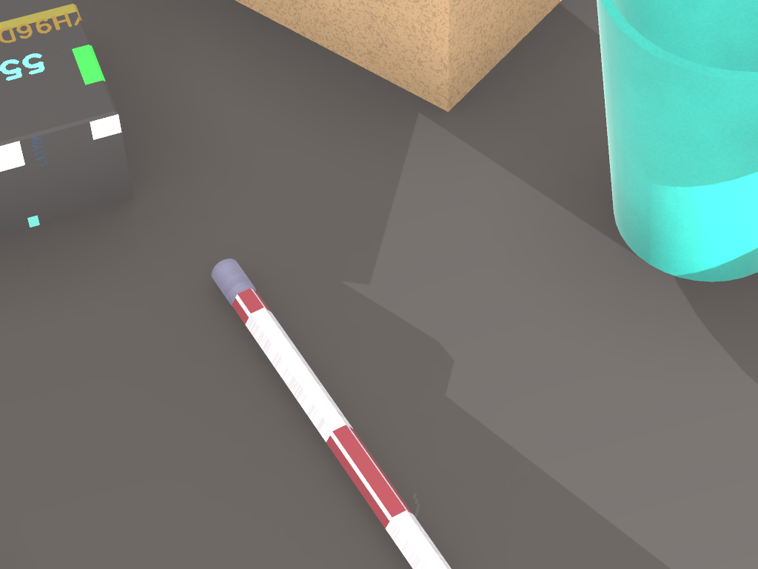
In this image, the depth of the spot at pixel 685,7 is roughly 21.3 inches.
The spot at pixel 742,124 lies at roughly 19.1 inches from the camera.
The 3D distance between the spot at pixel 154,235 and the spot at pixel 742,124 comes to 7.0 inches.
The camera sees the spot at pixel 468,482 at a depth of 20.0 inches.
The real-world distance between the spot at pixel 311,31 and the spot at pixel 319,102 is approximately 1.1 inches.
